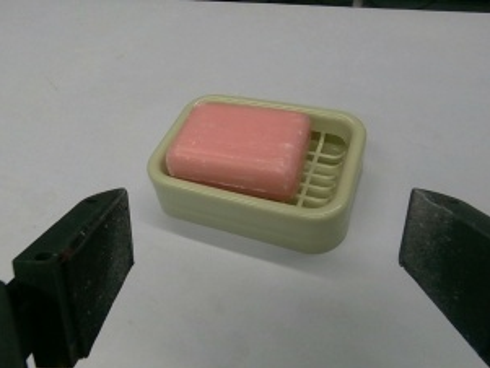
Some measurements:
How far does the pink soap bar at pixel x=238, y=147 lie from the point of view of this shot? -> I'd say 195 mm.
How long is the pink soap bar at pixel x=238, y=147? -> I make the pink soap bar at pixel x=238, y=147 about 74 mm.
In three-dimensional space, how far apart are the pink soap bar at pixel x=238, y=147 and the soap dish at pixel x=301, y=223? -> About 54 mm apart.
